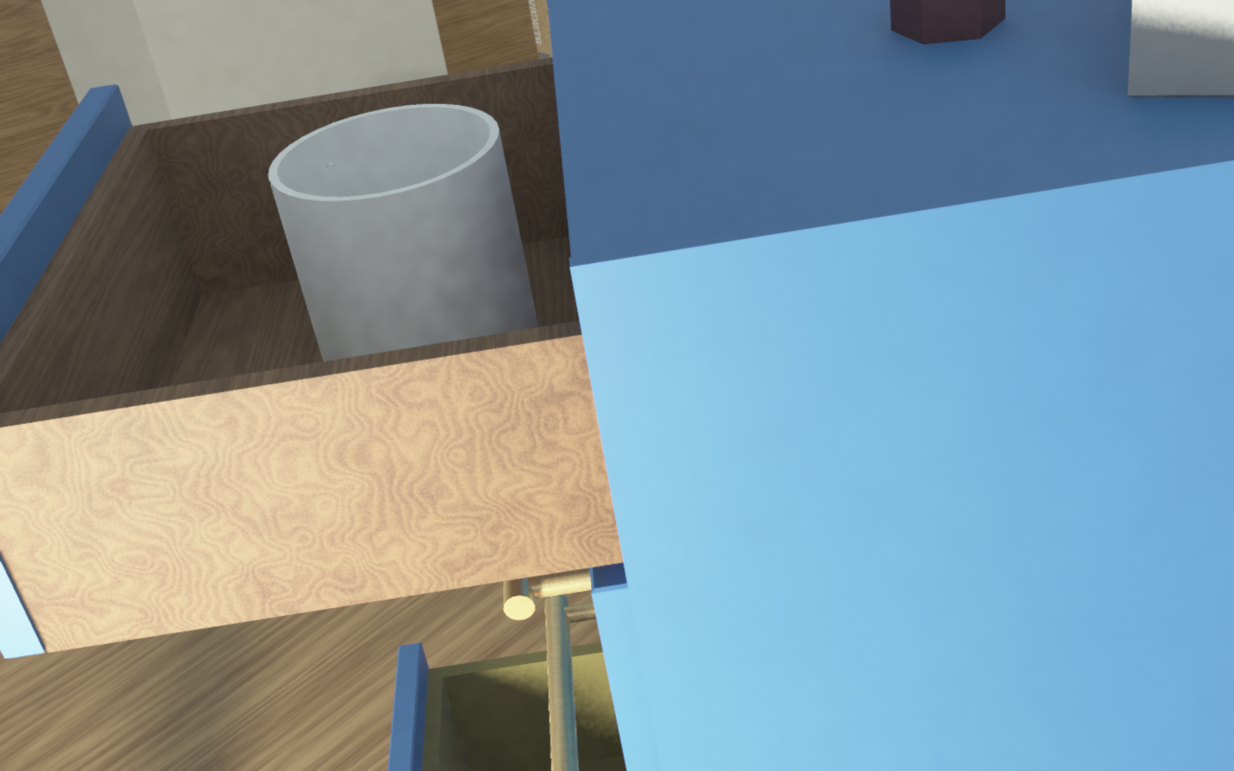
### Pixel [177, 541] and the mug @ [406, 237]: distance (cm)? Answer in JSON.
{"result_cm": 12.3}

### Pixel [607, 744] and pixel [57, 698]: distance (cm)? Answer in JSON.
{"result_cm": 50.2}

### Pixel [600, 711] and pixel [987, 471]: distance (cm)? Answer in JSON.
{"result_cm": 40.3}

